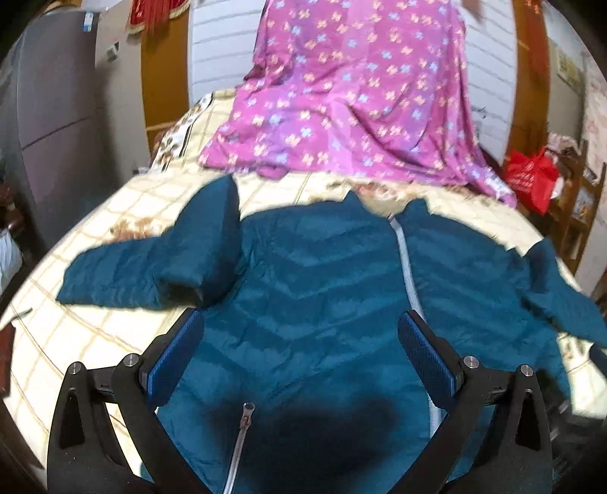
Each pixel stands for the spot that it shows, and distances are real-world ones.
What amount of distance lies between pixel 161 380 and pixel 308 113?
808mm

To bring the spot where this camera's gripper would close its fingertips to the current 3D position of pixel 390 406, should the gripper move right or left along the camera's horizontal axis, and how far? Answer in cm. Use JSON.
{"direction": "right", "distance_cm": 8.3}

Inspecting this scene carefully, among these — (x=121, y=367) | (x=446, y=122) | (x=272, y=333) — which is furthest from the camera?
(x=446, y=122)

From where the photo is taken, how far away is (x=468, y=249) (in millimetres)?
350

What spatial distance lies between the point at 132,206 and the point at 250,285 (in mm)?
449

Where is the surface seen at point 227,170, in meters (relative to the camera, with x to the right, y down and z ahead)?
(-0.226, -0.246, 0.676)

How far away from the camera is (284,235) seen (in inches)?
14.66

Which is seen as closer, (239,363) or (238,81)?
(239,363)

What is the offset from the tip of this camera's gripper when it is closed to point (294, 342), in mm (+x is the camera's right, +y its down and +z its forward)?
(-5, 62, 99)

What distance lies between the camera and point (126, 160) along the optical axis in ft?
3.906

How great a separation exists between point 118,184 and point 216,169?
1229mm

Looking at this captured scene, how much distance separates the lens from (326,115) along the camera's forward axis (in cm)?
71.7

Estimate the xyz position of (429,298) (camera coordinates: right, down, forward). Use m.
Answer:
(0.174, 0.066, 0.278)

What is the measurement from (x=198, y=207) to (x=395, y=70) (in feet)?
3.044

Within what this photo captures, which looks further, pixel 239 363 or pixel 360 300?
pixel 360 300

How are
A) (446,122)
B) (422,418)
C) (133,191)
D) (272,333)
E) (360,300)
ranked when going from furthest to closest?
1. (446,122)
2. (133,191)
3. (360,300)
4. (272,333)
5. (422,418)

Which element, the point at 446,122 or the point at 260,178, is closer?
the point at 260,178

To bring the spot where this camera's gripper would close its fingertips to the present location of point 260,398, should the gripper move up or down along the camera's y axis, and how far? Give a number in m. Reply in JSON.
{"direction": "down", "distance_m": 0.100}

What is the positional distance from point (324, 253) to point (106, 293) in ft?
1.148

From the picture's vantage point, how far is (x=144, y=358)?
0.212 feet

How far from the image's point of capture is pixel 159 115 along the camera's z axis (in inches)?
38.57

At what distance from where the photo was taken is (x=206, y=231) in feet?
0.836

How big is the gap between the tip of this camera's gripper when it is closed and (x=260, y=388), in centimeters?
11.5

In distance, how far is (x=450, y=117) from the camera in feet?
2.302

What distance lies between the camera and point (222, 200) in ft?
0.967

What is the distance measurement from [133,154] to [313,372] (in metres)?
1.642

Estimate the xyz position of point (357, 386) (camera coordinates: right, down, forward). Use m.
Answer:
(0.053, 0.128, 0.187)
